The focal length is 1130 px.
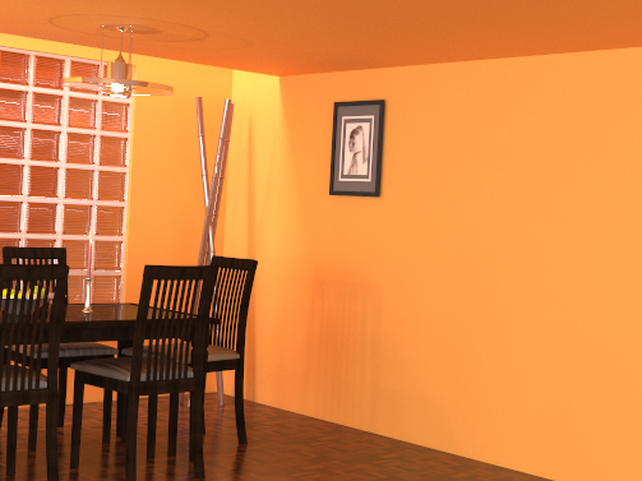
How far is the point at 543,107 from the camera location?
456 cm

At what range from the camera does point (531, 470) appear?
4.56 meters

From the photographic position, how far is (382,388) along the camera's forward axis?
527 centimetres

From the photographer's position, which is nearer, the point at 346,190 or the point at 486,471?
the point at 486,471

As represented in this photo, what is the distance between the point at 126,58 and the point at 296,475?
2.51 metres

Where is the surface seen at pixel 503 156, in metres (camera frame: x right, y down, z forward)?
(0.77, -0.35, 4.72)

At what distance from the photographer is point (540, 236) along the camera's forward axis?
4.55 meters

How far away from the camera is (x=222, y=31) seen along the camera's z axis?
14.9ft

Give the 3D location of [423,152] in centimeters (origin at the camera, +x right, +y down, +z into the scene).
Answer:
(46, -40, 510)

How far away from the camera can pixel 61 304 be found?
3931mm

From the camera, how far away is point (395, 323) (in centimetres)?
521

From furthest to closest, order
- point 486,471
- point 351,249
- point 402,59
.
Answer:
point 351,249 → point 402,59 → point 486,471

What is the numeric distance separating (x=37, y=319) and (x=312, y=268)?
2016 millimetres

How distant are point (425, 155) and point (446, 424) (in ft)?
3.95

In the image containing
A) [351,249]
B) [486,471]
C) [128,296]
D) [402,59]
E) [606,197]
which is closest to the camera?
[606,197]

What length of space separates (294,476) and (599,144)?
175 cm

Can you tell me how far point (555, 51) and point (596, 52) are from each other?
0.18m

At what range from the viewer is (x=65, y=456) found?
15.2 feet

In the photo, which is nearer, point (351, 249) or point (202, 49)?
point (202, 49)

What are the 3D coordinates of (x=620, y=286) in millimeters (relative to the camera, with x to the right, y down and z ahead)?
(1143, 176, 4232)

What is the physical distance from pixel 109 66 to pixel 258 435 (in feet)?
5.76

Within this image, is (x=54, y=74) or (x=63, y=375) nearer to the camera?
(x=63, y=375)

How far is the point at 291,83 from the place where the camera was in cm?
587
